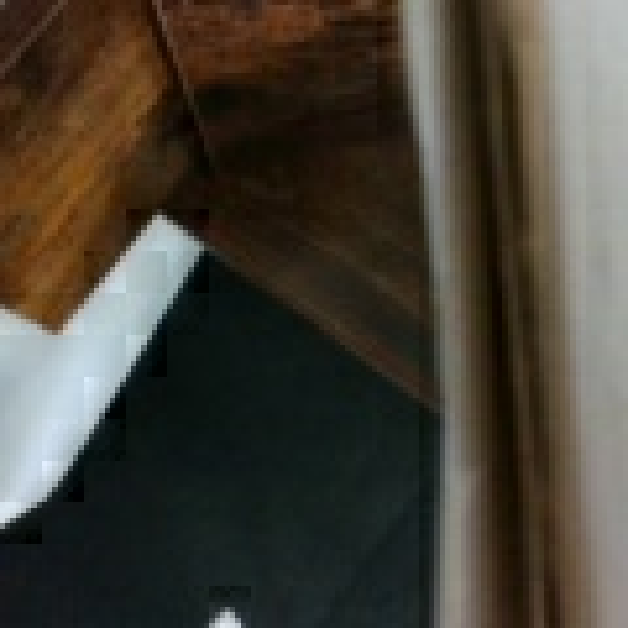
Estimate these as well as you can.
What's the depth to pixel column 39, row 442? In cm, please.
47.4 cm

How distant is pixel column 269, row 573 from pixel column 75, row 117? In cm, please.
44.7 cm

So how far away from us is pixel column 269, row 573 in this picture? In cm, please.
62.5 cm

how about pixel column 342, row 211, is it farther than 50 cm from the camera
no

